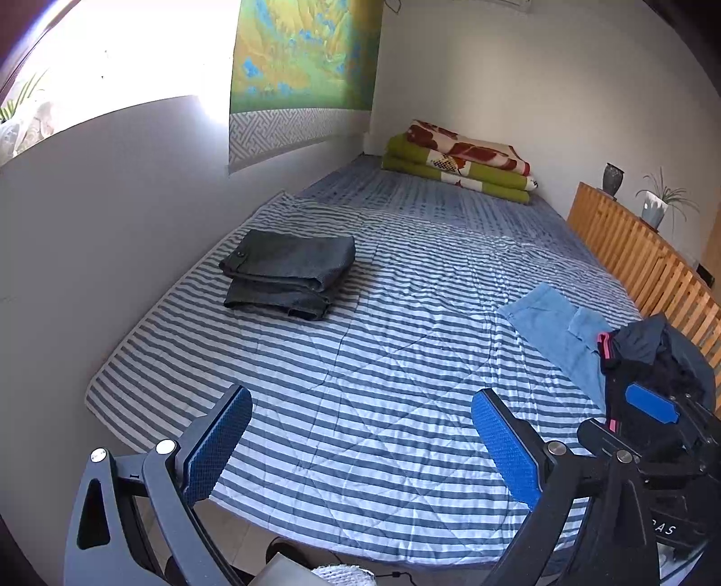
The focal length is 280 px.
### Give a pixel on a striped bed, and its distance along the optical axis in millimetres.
<383, 360>, 459 mm

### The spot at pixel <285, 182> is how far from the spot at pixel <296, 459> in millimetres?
983 mm

